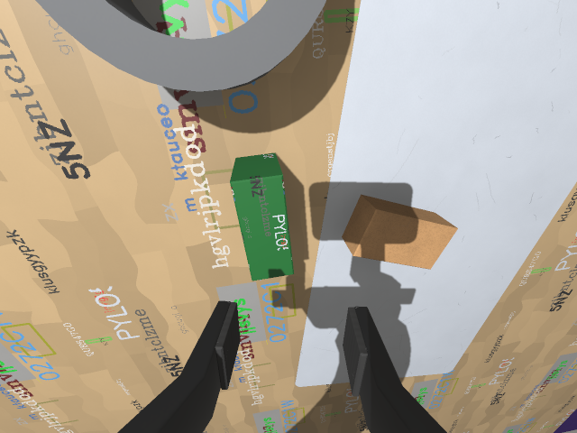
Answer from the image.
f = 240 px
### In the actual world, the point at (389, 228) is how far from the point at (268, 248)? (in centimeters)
8cm

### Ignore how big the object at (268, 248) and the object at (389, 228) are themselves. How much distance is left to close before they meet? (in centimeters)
5cm

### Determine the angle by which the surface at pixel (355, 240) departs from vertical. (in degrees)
1 degree

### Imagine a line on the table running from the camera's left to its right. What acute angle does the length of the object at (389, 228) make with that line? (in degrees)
17 degrees

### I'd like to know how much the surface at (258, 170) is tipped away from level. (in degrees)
90 degrees

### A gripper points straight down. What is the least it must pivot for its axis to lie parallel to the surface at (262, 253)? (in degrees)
90 degrees

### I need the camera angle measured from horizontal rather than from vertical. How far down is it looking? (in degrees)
61 degrees

